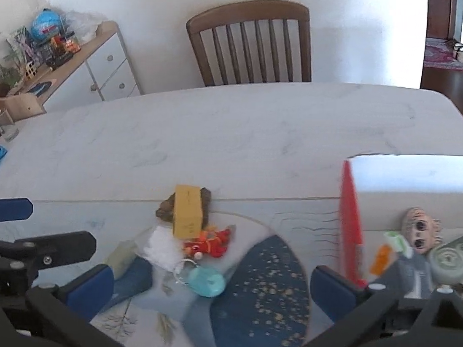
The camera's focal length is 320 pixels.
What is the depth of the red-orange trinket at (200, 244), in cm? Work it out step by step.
Physical size ≈ 5.3 cm
Endpoints: (183, 247), (229, 240)
Size in the image = √((229 − 183)² + (247 − 240)²) = 47 px
Distance from the camera = focal length × physical size / size in the image = 320 × 5.3 / 47 = 36.1 cm
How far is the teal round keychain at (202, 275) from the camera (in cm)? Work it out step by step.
Physical size ≈ 3.0 cm
Endpoints: (193, 291), (208, 266)
Size in the image = √((208 − 193)² + (291 − 266)²) = 29 px
Distance from the camera = focal length × physical size / size in the image = 320 × 3.0 / 29 = 33.1 cm
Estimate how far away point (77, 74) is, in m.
0.926
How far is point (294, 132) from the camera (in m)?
0.473
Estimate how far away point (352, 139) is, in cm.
43.7
